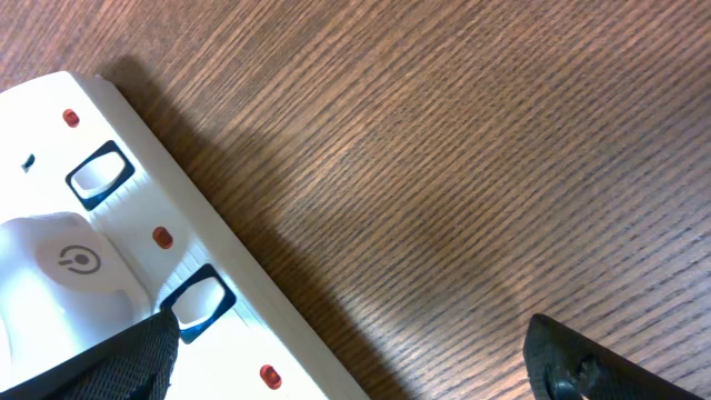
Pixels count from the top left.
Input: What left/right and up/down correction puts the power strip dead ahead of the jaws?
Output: Left 10 cm / up 5 cm.
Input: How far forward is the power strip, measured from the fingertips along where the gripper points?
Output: Approx. 5 cm.
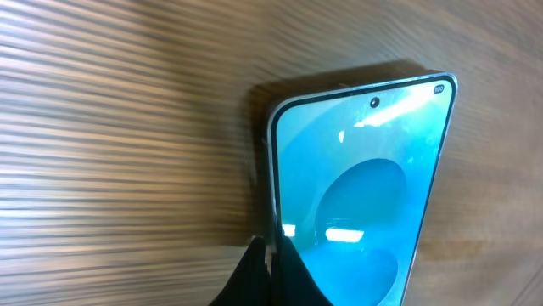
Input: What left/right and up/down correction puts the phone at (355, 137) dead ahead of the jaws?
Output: Right 3 cm / up 4 cm.
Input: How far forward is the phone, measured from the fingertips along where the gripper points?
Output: Approx. 1 cm.
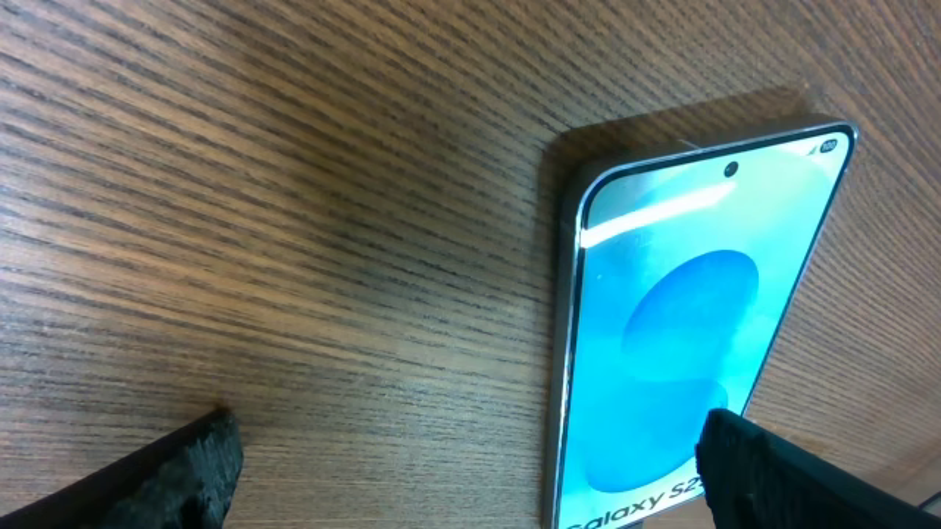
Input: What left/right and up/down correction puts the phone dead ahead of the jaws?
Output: Right 5 cm / up 4 cm.
